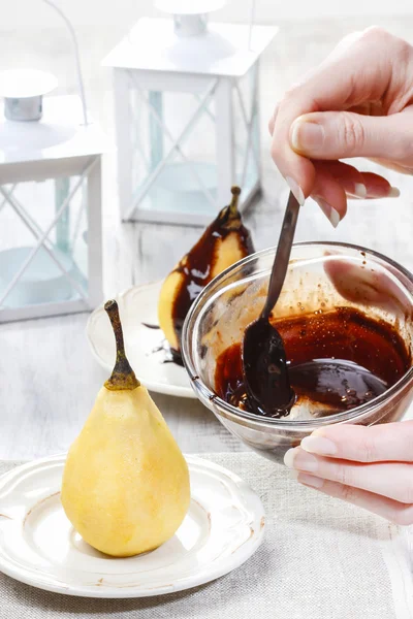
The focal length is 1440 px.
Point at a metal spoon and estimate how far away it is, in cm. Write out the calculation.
Position in the image: (268, 337)
Endpoints: (260, 414), (291, 193)
Size in the image = sqrt((291 - 260)**2 + (414 - 193)**2) = 223 px
True size ~ 11.3 cm
Distance from the camera = focal length * true size / size in the image = 1440 * 11.3 / 223 = 73.0 cm
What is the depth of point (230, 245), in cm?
86.3
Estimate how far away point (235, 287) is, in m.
0.744
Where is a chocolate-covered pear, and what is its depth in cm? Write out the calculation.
Position in the image: (201, 267)
Endpoints: (162, 329), (239, 189)
Size in the image = sqrt((239 - 162)**2 + (329 - 189)**2) = 160 px
True size ~ 9.6 cm
Distance from the camera = focal length * true size / size in the image = 1440 * 9.6 / 160 = 86.4 cm
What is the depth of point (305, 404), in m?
0.716
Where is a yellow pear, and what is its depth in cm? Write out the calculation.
Position in the image: (125, 466)
Endpoints: (115, 301), (127, 555)
Size in the image = sqrt((127 - 115)**2 + (555 - 301)**2) = 254 px
True size ~ 12.2 cm
Distance from the camera = focal length * true size / size in the image = 1440 * 12.2 / 254 = 69.2 cm
